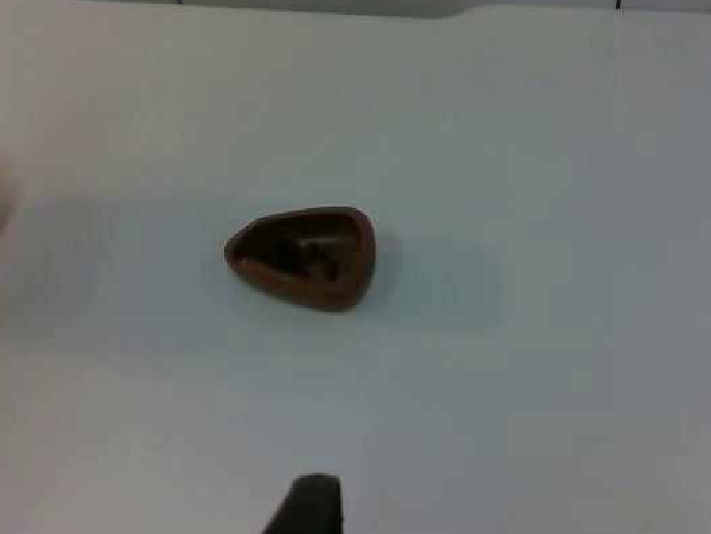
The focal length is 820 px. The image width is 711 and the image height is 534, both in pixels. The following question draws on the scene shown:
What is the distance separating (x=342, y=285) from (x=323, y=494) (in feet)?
1.213

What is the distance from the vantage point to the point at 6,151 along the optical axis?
2.047 feet

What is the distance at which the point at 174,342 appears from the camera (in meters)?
0.490

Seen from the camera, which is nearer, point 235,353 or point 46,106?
point 235,353

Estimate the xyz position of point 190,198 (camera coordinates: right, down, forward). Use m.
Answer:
(-0.115, -0.048, 0.580)

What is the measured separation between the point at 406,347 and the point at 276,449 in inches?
3.88

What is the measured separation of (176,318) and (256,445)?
0.108 metres

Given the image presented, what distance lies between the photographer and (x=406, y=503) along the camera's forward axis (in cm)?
40.9

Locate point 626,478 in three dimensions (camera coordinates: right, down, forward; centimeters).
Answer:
(13.9, 10.8, 41.3)

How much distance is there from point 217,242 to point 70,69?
0.834 ft

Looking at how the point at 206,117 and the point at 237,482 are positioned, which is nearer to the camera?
the point at 237,482

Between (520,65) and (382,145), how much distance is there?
151 millimetres

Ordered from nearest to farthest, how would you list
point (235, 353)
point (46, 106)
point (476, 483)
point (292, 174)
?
point (476, 483) → point (235, 353) → point (292, 174) → point (46, 106)

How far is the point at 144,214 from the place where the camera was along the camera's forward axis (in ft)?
1.869

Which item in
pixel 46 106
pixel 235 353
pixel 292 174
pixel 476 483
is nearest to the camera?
pixel 476 483

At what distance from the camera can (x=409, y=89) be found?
0.659 m

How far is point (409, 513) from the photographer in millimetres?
406

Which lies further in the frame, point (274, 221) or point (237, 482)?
point (274, 221)

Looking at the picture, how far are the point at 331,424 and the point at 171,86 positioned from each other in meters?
0.353

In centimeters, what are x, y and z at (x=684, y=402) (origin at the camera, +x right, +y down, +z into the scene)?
(18.0, 7.4, 44.3)

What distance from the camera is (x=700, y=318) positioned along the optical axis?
0.484m

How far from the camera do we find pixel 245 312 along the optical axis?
1.653 feet

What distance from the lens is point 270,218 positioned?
50.9 centimetres
